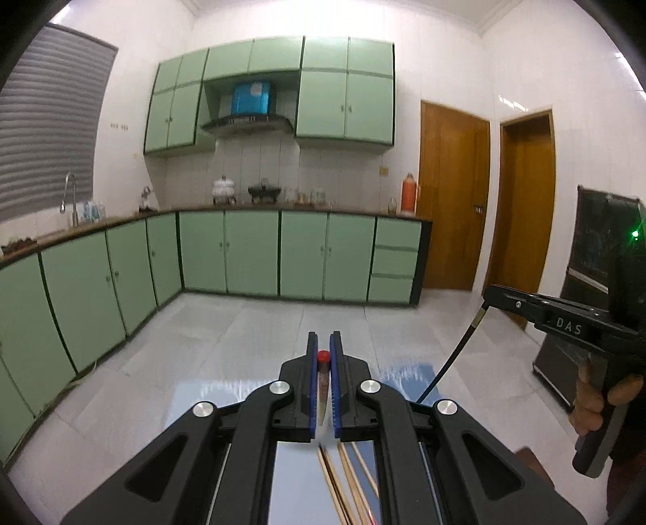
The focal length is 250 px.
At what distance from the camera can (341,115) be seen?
5.460 feet

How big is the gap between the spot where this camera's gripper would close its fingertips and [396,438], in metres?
0.080

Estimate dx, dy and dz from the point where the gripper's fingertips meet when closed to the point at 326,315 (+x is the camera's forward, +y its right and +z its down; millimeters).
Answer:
(1773, 23, 278)

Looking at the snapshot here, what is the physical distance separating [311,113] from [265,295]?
156.5 centimetres

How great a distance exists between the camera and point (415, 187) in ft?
6.172

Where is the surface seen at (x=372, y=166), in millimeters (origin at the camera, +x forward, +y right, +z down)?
(2206, 477, -1045)

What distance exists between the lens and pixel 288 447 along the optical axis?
0.342m

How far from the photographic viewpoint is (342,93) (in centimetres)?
159.5

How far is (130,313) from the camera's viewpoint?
1.272 m

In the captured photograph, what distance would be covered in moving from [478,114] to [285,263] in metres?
2.664

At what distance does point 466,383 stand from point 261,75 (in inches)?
108.38

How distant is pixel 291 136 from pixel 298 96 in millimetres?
532

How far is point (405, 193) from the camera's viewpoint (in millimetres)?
1899

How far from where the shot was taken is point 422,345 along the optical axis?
1.539 metres

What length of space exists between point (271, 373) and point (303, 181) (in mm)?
1765

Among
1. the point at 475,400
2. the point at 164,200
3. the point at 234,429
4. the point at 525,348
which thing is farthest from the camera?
the point at 164,200

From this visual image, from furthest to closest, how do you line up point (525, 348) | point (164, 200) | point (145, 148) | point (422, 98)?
point (164, 200), point (422, 98), point (145, 148), point (525, 348)

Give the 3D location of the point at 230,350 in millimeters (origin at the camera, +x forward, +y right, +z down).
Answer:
(1377, -564, 457)

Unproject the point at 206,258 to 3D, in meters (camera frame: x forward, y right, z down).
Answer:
(1.970, -1.010, -0.142)

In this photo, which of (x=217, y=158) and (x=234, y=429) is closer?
(x=234, y=429)

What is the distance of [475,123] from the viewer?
197.5 centimetres

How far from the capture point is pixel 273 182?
2266 millimetres

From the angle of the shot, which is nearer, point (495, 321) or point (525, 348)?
point (525, 348)

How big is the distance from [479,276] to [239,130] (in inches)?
117.60

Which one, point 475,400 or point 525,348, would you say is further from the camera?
point 525,348

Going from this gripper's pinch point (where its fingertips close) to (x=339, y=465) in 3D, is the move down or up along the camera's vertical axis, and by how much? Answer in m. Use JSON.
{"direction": "down", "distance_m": 0.273}

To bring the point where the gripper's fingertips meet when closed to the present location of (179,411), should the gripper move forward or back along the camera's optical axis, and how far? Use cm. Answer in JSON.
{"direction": "forward", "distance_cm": 23.7}
